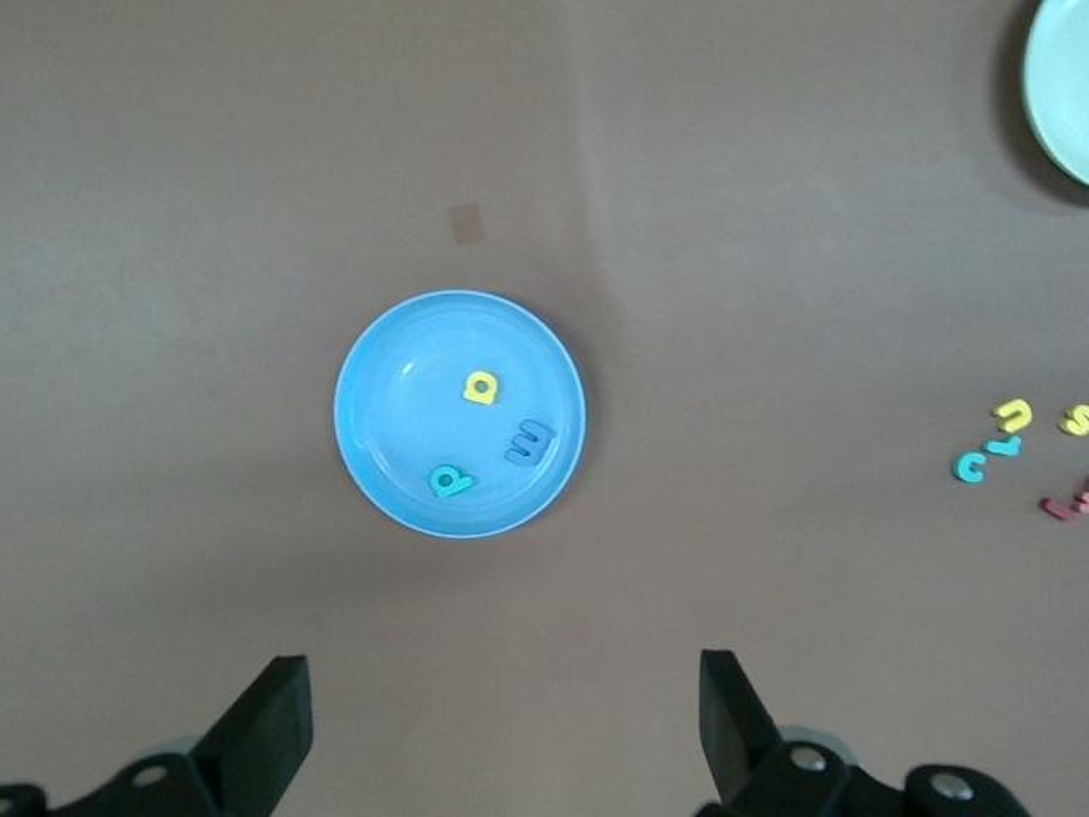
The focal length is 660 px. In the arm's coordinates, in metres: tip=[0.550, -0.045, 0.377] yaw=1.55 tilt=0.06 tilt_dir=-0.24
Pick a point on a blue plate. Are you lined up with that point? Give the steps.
Blue plate: pixel (460, 407)
Where the gripper would land: (543, 422)
Gap right in the picture ≈ -0.068 m
Gap up in the picture ≈ 0.015 m
Picture right, in the arm's axes = (cos(yaw), sin(yaw)) = (cos(1.55), sin(1.55)) = (0.021, 1.000)
Picture up, in the arm's axes = (-sin(yaw), cos(yaw)) = (-1.000, 0.021)
Move = gap right × picture right + gap up × picture up = -0.068 × (0.021, 1.000) + 0.015 × (-1.000, 0.021) = (-0.016, -0.068) m
New position = tip + move = (0.550, -0.045) + (-0.016, -0.068) = (0.534, -0.113) m
Distance to move = √((-0.016)² + (-0.068)²) = 0.070 m
Lined up (within 0.02 m)? 0.070 ≥ 0.02, so no
